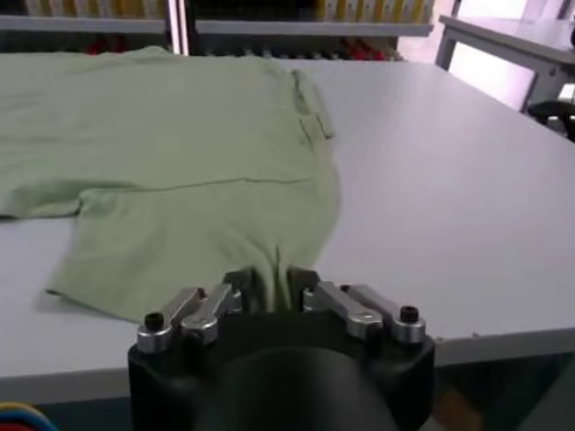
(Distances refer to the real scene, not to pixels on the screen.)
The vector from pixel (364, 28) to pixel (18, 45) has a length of 1.23 m.
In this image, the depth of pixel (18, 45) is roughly 1.30 m.
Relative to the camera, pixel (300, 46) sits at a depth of 1.43 m.
